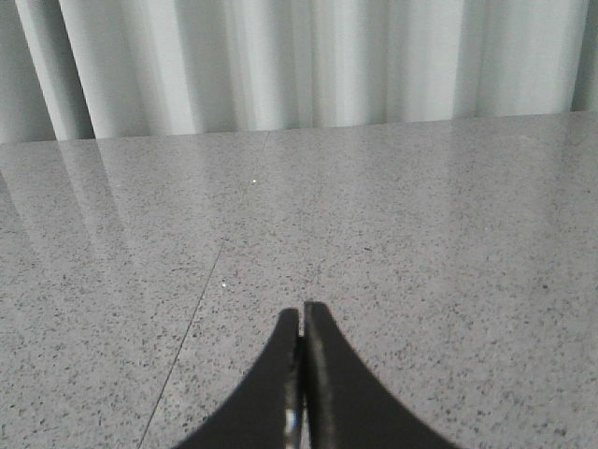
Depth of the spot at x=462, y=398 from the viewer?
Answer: It's roughly 23.8cm from the lens.
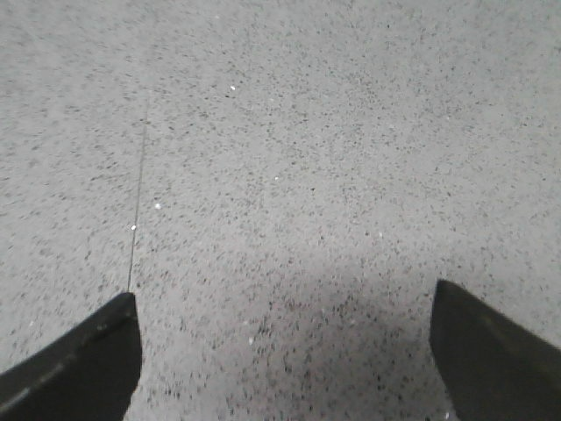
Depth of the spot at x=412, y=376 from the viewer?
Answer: It's roughly 25.5cm from the lens.
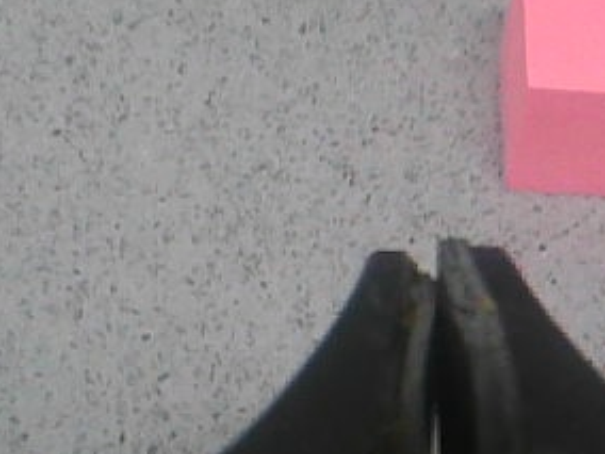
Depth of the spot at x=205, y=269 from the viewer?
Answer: It's roughly 32.8cm from the lens.
